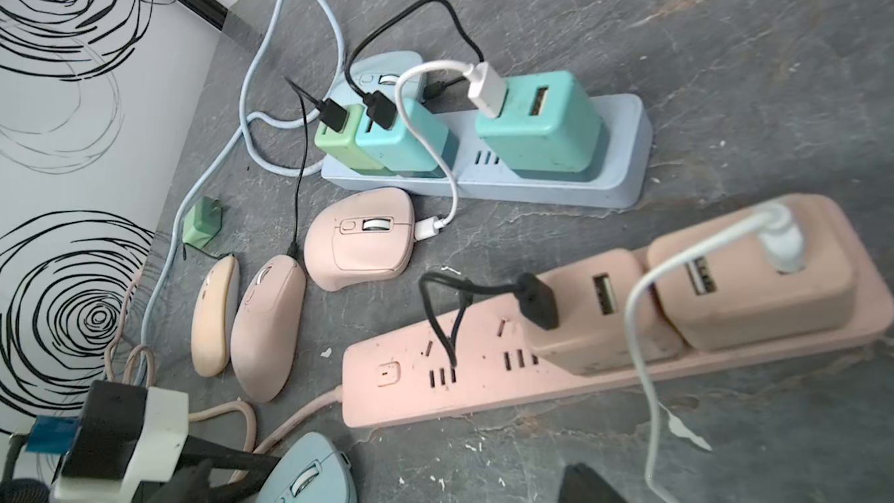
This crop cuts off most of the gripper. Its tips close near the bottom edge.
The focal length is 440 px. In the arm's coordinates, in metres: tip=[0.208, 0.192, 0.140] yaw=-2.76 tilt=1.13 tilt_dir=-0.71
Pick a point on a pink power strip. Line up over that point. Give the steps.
Pink power strip: at (451, 383)
Where the gripper would land: (619, 484)
Offset right in the image ≈ -0.058 m
Offset up in the image ≈ 0.038 m
Image right, in the arm's axes = (cos(yaw), sin(yaw)) = (cos(-2.76), sin(-2.76)) = (-0.928, -0.372)
Image up, in the arm's axes = (-sin(yaw), cos(yaw)) = (0.372, -0.928)
Move = offset right × image right + offset up × image up = -0.058 × (-0.928, -0.372) + 0.038 × (0.372, -0.928) = (0.068, -0.014) m
New position = tip + move = (0.208, 0.192) + (0.068, -0.014) = (0.276, 0.178) m
Length of the move = √(0.068² + (-0.014)²) = 0.069 m
Lined up before moving (within 0.02 m)? 0.069 ≥ 0.02, so no
